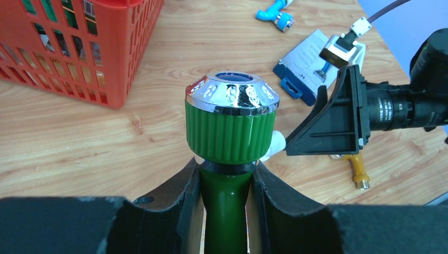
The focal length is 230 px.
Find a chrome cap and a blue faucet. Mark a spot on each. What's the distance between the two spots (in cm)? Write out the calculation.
Chrome cap: at (227, 92), depth ≈ 8.0 cm
Blue faucet: at (282, 18), depth ≈ 53.7 cm
Difference across the image ≈ 27.9 cm
Depth difference = 53.7 − 8.0 = 45.7 cm
Distance = √(difference across the image² + depth difference²) = √(27.9² + 45.7²) = 53.5 cm
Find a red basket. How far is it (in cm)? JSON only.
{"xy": [81, 66], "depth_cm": 24.4}
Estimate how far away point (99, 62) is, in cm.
23.2
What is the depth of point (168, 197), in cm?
7.7
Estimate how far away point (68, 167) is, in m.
0.294
